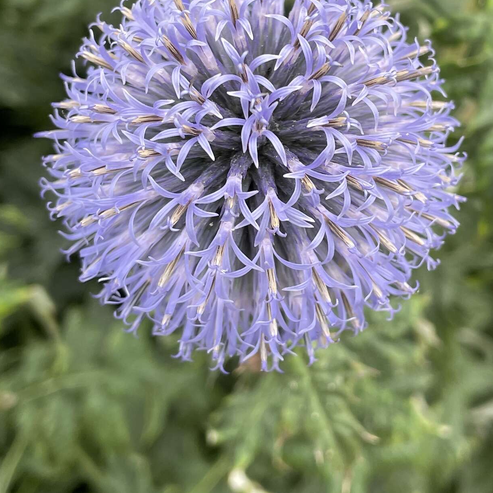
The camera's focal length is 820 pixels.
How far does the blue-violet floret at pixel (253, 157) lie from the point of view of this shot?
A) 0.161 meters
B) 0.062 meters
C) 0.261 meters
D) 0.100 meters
D) 0.100 meters
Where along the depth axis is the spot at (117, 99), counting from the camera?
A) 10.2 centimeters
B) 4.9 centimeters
A) 10.2 centimeters
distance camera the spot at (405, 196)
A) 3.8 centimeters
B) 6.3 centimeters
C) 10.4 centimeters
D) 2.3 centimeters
C) 10.4 centimeters
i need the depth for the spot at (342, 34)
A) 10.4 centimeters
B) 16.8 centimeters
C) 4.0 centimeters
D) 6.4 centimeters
A) 10.4 centimeters
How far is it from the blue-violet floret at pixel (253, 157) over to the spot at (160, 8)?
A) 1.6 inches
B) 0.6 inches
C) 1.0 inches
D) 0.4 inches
C) 1.0 inches
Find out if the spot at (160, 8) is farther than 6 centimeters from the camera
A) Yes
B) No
A) Yes
